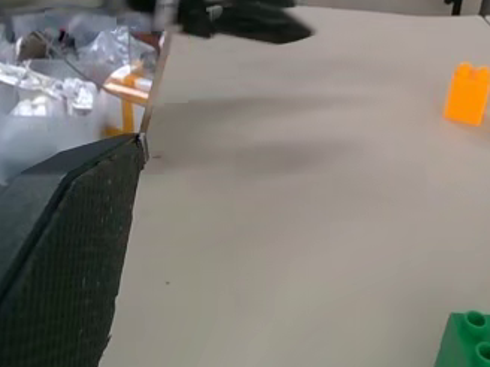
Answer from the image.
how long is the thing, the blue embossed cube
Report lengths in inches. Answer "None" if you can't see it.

None

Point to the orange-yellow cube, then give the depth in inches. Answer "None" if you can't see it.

(469, 93), 19.8 in

